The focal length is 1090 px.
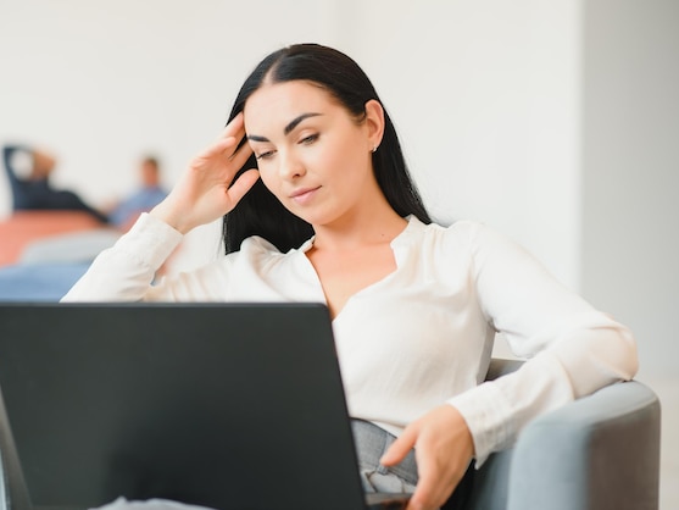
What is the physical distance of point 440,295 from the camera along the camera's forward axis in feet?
5.60

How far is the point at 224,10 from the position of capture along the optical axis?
7690 millimetres

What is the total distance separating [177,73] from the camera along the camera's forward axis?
772cm

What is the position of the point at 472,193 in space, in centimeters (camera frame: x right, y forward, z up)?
(82, 668, 38)

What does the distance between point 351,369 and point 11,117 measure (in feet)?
21.3

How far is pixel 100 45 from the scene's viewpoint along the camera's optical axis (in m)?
7.62

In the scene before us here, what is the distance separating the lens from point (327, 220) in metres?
1.83

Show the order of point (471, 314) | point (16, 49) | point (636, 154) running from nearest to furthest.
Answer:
1. point (471, 314)
2. point (636, 154)
3. point (16, 49)

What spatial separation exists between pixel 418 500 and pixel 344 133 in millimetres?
726

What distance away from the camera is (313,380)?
3.84 ft

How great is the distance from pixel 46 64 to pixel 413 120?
2.64 m

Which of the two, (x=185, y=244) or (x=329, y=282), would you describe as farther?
(x=185, y=244)

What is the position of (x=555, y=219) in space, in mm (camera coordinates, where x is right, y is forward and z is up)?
(1197, 6035, 199)

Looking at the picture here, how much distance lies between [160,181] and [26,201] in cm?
95

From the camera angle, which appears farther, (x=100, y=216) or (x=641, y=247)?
(x=100, y=216)

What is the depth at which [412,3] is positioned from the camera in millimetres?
6898

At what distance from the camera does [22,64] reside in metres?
7.54

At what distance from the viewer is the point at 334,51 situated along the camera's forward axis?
1874 millimetres

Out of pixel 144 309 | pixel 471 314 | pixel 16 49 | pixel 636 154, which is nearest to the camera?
pixel 144 309

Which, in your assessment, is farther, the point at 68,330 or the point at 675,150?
the point at 675,150

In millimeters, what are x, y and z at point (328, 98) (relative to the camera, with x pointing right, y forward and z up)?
(-18, 1802, 260)

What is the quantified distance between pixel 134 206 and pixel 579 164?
339 centimetres

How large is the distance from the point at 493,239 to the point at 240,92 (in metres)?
0.51
